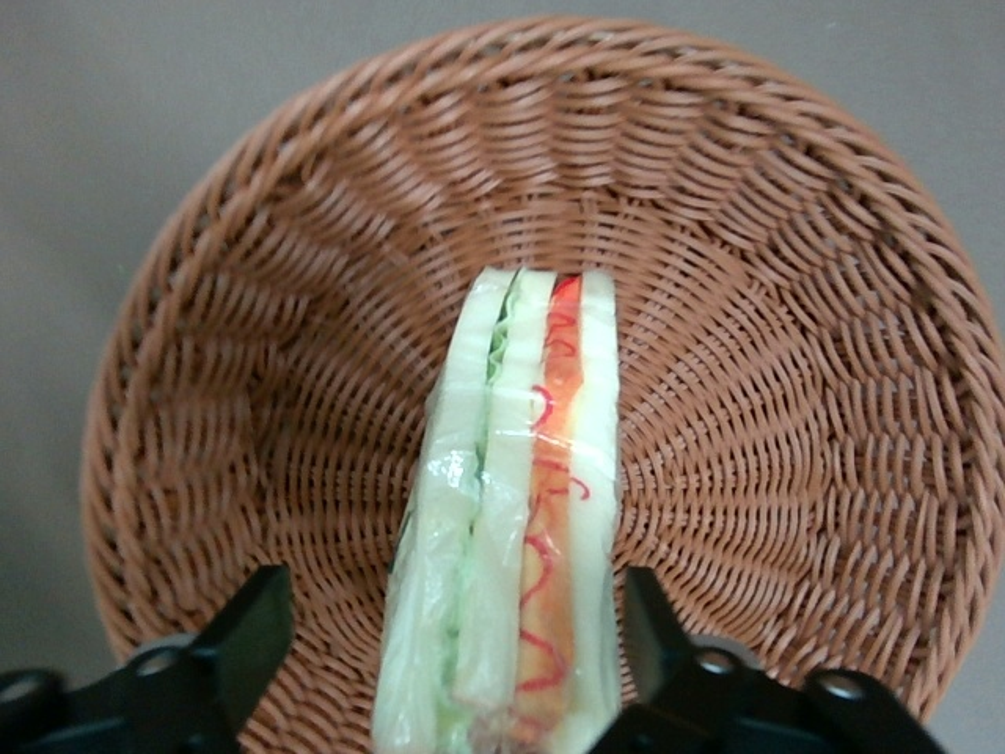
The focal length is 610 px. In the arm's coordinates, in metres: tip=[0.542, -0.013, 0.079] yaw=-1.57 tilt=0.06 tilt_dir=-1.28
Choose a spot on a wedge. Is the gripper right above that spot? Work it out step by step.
Wedge: pixel (456, 660)
Spot straight below the gripper: (461, 580)
Error right in the image ≈ -0.001 m
Error up in the image ≈ 0.003 m
Image right, in the arm's axes = (cos(yaw), sin(yaw)) = (cos(-1.57), sin(-1.57)) = (0.001, -1.000)
Image up, in the arm's axes = (-sin(yaw), cos(yaw)) = (1.000, 0.001)
Move = error right × image right + error up × image up = -0.001 × (0.001, -1.000) + 0.003 × (1.000, 0.001) = (0.003, 0.001) m
New position = tip + move = (0.542, -0.013) + (0.003, 0.001) = (0.545, -0.012) m
Length of the move = √(0.003² + 0.001²) = 0.003 m
Lined up (within 0.02 m)? 0.003 < 0.02, so yes
